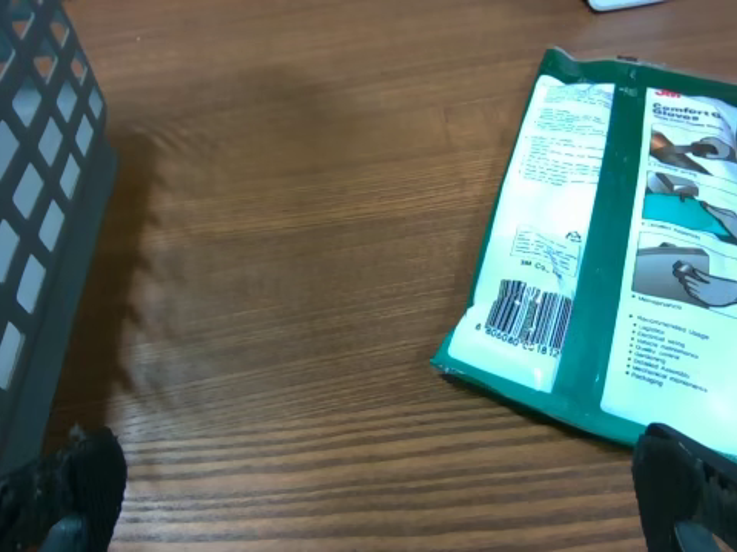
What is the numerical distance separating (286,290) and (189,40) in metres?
0.315

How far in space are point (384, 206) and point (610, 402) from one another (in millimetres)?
168

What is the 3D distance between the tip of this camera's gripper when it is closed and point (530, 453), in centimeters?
14.0

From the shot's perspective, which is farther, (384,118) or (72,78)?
(384,118)

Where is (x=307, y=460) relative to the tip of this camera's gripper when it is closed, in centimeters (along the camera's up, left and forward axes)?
(-4.7, 2.9, 12.4)

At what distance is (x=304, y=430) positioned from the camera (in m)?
0.228

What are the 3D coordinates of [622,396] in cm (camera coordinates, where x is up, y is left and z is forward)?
(-5.1, -10.8, 20.8)

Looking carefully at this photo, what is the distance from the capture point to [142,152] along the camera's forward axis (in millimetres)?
366

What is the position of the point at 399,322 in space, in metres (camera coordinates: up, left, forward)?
(-0.024, -0.016, 0.257)

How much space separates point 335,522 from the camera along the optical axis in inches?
8.00

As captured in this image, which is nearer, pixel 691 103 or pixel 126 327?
pixel 126 327

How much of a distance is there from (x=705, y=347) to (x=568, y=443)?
7.5cm

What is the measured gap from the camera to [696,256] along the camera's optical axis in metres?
0.240

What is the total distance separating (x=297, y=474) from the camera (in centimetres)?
21.6

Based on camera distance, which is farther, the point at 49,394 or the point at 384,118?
the point at 384,118

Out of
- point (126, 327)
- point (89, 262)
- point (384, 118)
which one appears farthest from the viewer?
point (384, 118)

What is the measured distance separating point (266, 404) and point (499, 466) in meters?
0.110

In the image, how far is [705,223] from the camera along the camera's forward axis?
253 millimetres

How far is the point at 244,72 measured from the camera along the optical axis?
418mm

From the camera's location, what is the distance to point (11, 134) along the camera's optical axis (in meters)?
0.222

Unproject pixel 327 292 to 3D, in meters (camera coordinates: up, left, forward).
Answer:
(-0.009, 0.022, 0.273)

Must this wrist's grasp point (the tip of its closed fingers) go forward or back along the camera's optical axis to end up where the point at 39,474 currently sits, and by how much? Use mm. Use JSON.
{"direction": "back", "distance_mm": 21}

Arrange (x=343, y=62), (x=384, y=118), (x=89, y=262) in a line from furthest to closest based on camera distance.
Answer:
(x=343, y=62) > (x=384, y=118) > (x=89, y=262)

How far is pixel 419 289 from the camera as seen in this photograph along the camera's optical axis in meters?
0.268

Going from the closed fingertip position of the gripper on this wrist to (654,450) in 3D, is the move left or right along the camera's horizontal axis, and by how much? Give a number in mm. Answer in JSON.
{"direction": "right", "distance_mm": 48}

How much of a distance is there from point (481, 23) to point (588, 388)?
0.346 metres

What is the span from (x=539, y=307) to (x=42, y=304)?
0.777ft
